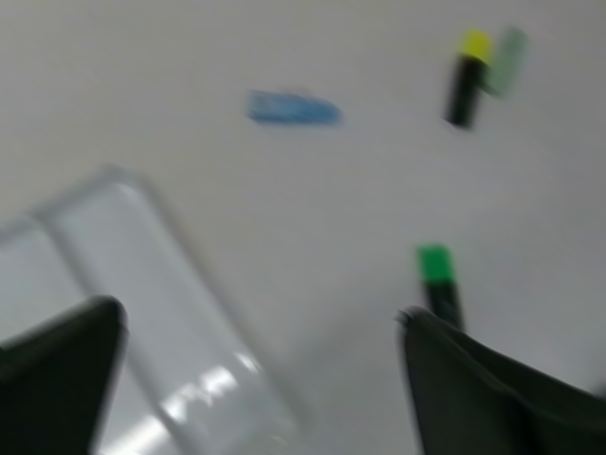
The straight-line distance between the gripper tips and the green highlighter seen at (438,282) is 34 centimeters.
